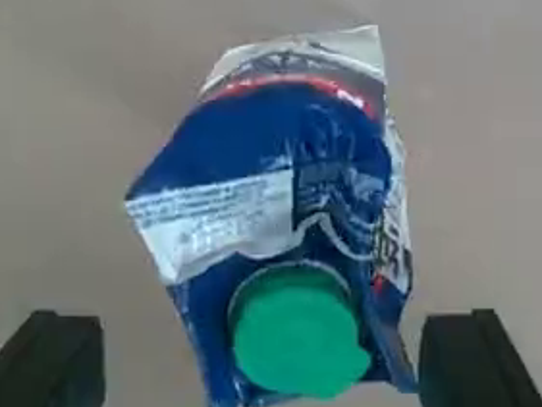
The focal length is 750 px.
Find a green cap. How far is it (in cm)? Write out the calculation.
Pixel: (298, 330)
Edge pixels: (232, 333), (357, 333)
Apparent size = 357 - 232 = 125 px
Real size ≈ 2.9 cm
Depth = focal length × real size / apparent size = 750 × 2.9 / 125 = 17.4 cm
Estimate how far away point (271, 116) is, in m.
0.167
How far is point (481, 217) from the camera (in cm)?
36.7
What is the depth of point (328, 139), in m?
0.166
